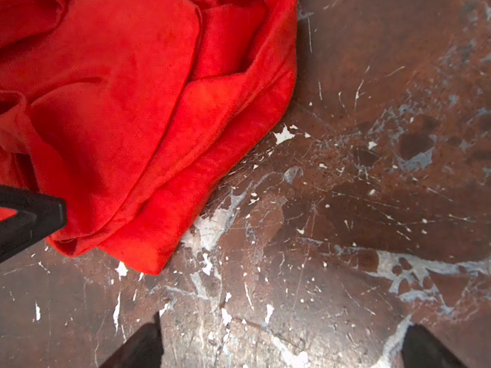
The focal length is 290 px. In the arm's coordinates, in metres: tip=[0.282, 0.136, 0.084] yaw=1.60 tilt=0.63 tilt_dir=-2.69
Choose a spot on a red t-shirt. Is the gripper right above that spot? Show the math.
Red t-shirt: at (109, 91)
Where the gripper would land: (314, 278)
Error right in the picture ≈ -0.117 m
Error up in the picture ≈ 0.104 m
Picture right, in the arm's axes = (cos(yaw), sin(yaw)) = (cos(1.60), sin(1.60)) = (-0.029, 1.000)
Picture up, in the arm's axes = (-sin(yaw), cos(yaw)) = (-1.000, -0.029)
Move = error right × picture right + error up × picture up = -0.117 × (-0.029, 1.000) + 0.104 × (-1.000, -0.029) = (-0.101, -0.120) m
Target = tip + move = (0.282, 0.136) + (-0.101, -0.120) = (0.181, 0.016) m
Length of the move = √((-0.101)² + (-0.120)²) = 0.157 m
Lined up (within 0.02 m)? 0.157 ≥ 0.02, so no
